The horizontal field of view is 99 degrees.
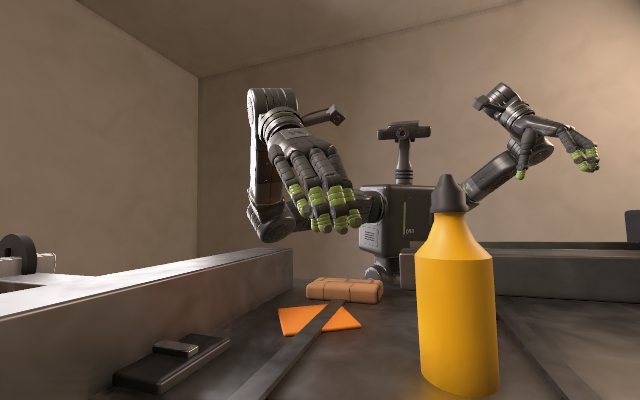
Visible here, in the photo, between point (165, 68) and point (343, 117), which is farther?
point (165, 68)

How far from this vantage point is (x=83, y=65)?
287.5cm

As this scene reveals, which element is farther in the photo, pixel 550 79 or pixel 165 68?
pixel 165 68

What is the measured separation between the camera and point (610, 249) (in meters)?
0.563

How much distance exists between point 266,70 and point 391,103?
190.0cm

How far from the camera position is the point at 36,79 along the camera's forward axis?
250.9 cm

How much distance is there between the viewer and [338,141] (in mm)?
3562

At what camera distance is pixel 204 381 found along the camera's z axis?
0.267 metres

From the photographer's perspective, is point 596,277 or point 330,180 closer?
point 330,180

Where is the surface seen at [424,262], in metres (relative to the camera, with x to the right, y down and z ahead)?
(0.100, 0.060, 0.263)

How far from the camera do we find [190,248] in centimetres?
410.5

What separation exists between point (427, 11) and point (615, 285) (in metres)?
3.538

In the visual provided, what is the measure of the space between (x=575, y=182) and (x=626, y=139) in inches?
22.17

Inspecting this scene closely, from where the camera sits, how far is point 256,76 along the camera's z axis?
159.42 inches

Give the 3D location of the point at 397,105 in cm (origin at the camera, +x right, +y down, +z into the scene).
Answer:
(93.9, -114.5, 334.0)

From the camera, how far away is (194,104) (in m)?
4.315

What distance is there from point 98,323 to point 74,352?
0.025m

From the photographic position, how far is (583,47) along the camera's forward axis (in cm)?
276.1

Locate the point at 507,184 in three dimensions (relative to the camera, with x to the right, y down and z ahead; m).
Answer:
(1.977, -0.163, 2.905)

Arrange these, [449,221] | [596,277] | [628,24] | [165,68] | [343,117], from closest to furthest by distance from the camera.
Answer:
[449,221], [343,117], [596,277], [628,24], [165,68]

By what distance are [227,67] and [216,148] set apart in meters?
1.215

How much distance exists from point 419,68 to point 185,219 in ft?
12.265

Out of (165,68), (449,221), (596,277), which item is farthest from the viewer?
(165,68)
